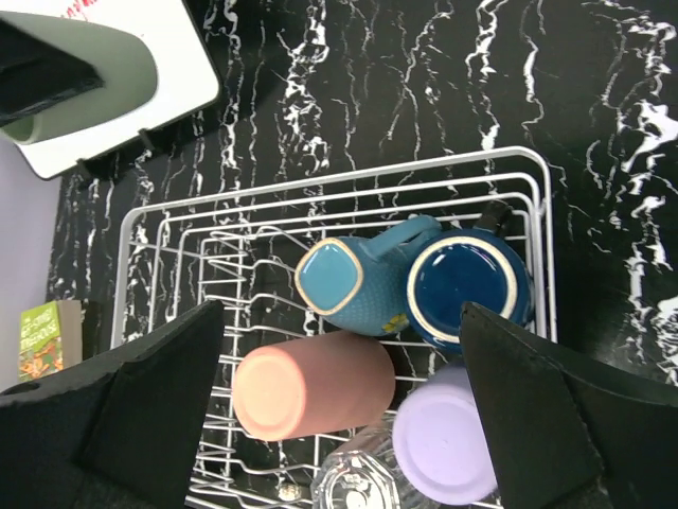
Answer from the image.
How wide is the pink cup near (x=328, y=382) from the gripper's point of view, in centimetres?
7 cm

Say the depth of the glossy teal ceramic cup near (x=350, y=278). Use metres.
0.28 m

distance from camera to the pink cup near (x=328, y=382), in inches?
11 in

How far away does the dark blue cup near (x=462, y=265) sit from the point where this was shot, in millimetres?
273 mm

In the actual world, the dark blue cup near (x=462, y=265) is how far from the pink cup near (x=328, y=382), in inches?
5 in

